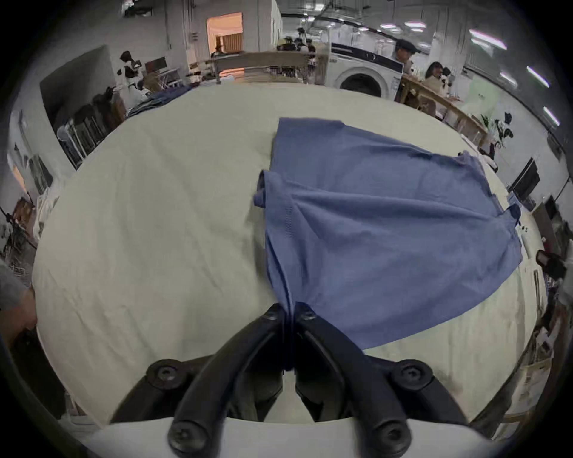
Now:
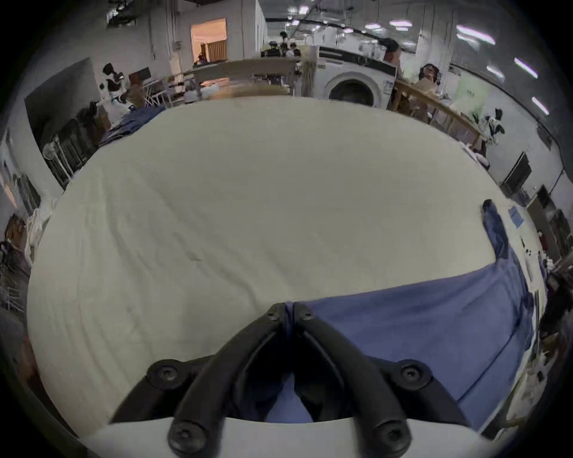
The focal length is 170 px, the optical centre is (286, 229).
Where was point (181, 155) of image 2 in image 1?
[217, 114]
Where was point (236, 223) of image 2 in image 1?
[264, 145]
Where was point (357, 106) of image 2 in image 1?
[362, 95]
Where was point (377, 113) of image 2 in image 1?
[379, 101]
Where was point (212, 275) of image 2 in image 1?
[246, 167]
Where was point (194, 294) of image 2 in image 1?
[231, 176]
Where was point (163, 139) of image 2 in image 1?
[198, 107]
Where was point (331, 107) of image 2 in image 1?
[338, 94]
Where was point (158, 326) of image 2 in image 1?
[196, 197]
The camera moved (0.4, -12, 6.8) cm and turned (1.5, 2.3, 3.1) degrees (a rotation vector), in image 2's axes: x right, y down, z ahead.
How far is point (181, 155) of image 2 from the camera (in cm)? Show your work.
Same point in image 1: (217, 114)
Lens distortion: too large to triangulate
Depth by eye ~ 26.4 cm
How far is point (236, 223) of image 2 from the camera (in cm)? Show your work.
Same point in image 1: (264, 145)
Lens distortion: too large to triangulate
Depth by eye ~ 18.4 cm
